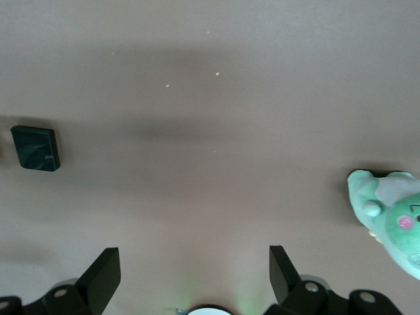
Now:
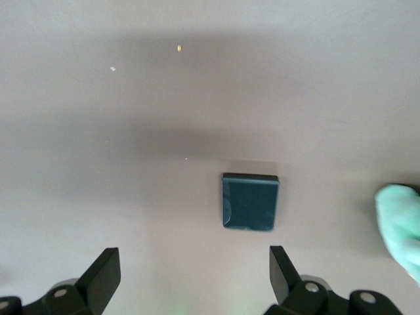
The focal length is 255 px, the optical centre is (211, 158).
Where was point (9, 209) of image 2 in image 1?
[61, 193]
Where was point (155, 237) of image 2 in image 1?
[183, 215]
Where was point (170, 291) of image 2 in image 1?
[190, 261]
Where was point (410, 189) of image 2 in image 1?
[369, 172]
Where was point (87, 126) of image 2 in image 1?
[141, 127]
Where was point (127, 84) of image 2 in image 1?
[177, 96]
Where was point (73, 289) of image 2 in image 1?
on the gripper
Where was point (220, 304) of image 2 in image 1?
[230, 271]
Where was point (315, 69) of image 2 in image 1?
[308, 91]
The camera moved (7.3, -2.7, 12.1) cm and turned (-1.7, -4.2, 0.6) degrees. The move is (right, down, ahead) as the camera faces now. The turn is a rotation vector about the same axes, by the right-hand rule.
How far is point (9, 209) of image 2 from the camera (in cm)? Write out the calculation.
Match in image 1: (61, 193)
Lens distortion: small
Corrected for the turn = (61, 193) rotated by (1.7, 4.2, -0.6) degrees = (86, 186)
Shift in x = 86 − 9 = 77 px
Pixels from centre = 86 − 211 = -125 px
Depth = (focal length × move right − pixels from centre × move ahead) / shift = (255 × 7.3 − (-125) × 12.1) / 77 = (1861.5 − (-1512.5)) / 77 = 3374 / 77 = 43.8 cm
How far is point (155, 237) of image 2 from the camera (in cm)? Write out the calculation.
Match in image 1: (183, 215)
Lens distortion: small
Corrected for the turn = (183, 215) rotated by (1.7, 4.2, -0.6) degrees = (202, 207)
Shift in x = 202 − 155 = 47 px
Pixels from centre = 202 − 211 = -9 px
Depth = (focal length × move right − pixels from centre × move ahead) / shift = (255 × 7.3 − (-9) × 12.1) / 47 = (1861.5 − (-108.9)) / 47 = 1970.4 / 47 = 41.9 cm
